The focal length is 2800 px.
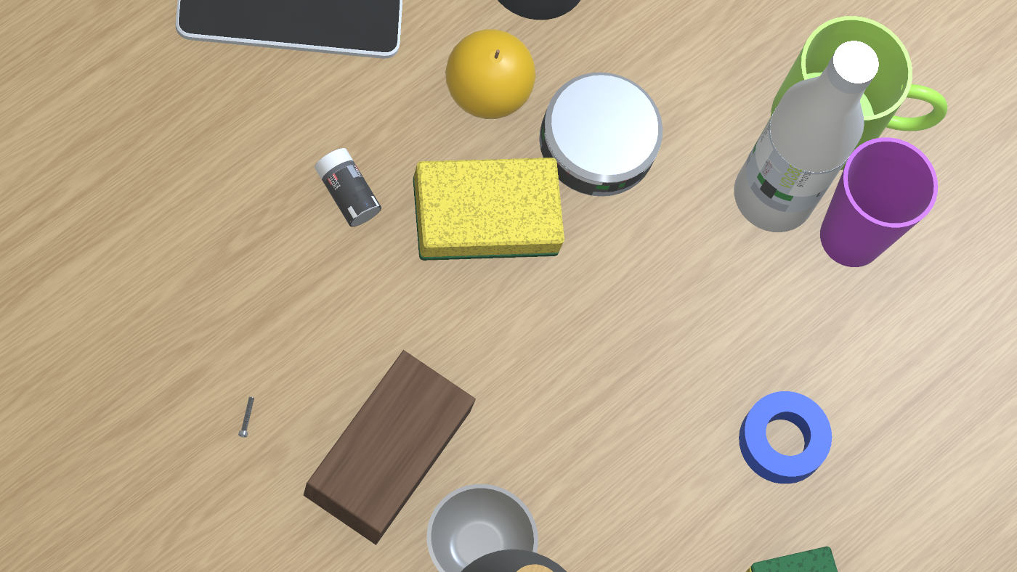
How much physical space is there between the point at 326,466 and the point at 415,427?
0.066m

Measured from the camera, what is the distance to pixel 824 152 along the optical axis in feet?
6.170

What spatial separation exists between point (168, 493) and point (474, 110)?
1.140ft

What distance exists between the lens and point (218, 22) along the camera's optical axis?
2000 mm

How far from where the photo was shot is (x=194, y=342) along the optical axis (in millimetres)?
1925

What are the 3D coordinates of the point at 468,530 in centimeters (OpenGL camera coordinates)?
(-2.7, -16.6, -190.2)

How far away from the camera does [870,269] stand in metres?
2.015

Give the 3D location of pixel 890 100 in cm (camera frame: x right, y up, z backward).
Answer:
(27.4, 13.3, -200.8)

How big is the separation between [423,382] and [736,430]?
8.92 inches

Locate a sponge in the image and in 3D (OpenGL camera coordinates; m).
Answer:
(488, 208), at (-0.014, 0.054, -1.958)

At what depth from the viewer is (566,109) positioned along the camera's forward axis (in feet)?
6.513

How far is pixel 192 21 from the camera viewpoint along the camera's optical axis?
1.997 metres

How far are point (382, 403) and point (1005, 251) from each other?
47.9cm

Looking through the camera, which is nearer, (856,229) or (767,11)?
(856,229)

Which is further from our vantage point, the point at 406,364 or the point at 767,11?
the point at 767,11

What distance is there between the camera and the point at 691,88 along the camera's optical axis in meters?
2.044

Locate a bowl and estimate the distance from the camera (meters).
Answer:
[478,526], 1.904 meters

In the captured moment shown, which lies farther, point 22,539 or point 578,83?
point 578,83

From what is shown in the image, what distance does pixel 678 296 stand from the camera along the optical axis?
1.987m
